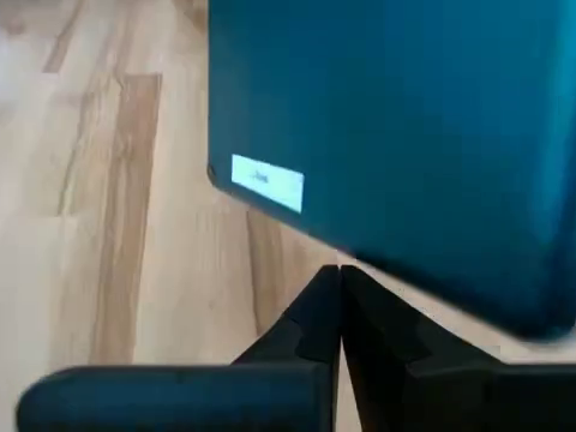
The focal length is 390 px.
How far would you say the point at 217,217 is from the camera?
0.938ft

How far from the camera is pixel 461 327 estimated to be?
0.815 feet

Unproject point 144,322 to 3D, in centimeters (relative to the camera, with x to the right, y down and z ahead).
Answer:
(-8.5, 6.3, 23.5)

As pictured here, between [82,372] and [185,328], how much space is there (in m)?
0.21

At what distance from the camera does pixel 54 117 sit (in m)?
0.34

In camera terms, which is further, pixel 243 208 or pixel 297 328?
pixel 243 208

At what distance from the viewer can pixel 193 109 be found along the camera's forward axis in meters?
0.36

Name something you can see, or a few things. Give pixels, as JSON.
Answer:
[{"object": "slab", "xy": [429, 144]}]

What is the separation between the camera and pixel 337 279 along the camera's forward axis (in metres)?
0.09

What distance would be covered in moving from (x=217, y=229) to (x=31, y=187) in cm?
13.9

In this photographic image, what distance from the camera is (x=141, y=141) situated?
32.8 centimetres

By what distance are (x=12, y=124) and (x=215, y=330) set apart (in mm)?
249

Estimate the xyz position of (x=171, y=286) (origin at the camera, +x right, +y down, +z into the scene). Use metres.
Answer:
(-0.074, 0.045, 0.250)

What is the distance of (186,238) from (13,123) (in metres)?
0.19

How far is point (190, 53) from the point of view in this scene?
41.1 centimetres

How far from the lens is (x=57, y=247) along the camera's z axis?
0.26m

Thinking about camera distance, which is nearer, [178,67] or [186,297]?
[186,297]

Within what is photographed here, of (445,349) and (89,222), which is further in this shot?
(89,222)
